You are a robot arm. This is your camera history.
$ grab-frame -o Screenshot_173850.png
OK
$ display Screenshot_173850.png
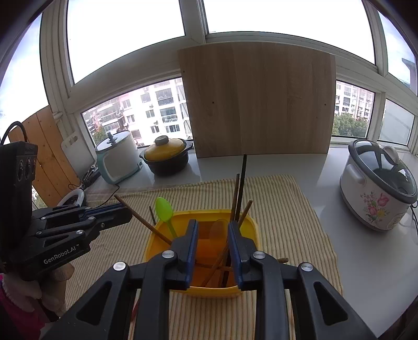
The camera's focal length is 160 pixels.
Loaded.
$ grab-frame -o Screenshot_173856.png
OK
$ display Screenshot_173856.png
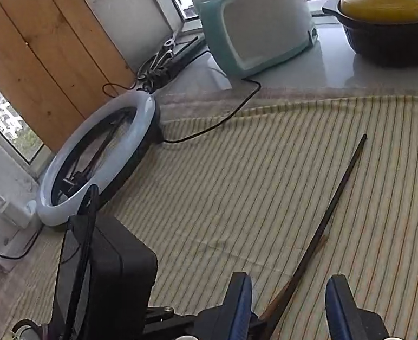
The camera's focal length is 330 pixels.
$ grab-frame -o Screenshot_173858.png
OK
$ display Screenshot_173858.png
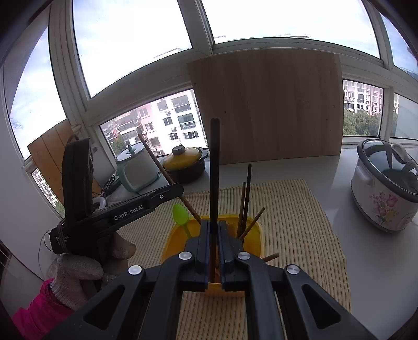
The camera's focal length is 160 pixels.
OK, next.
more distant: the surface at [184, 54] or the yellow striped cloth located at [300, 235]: surface at [184, 54]
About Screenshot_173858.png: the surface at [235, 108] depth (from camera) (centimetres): 50.3
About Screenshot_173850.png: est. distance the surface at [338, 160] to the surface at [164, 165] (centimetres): 66.9
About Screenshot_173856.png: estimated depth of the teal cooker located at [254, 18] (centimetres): 42.4
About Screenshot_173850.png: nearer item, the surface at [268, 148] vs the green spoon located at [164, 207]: green spoon located at [164, 207]
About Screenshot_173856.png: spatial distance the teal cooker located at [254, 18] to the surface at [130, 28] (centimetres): 35.3
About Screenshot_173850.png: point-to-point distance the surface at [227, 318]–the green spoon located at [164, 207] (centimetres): 22.4
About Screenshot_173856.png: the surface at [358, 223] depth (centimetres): 26.1
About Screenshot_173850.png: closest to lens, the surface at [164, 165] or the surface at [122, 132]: surface at [164, 165]
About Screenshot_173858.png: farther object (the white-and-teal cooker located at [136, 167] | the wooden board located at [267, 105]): white-and-teal cooker
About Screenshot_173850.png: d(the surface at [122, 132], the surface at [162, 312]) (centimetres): 70.3
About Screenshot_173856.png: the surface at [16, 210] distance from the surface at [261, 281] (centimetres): 40.0
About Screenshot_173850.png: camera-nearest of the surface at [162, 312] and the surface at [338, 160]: surface at [162, 312]
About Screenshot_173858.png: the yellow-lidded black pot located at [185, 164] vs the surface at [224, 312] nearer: surface at [224, 312]
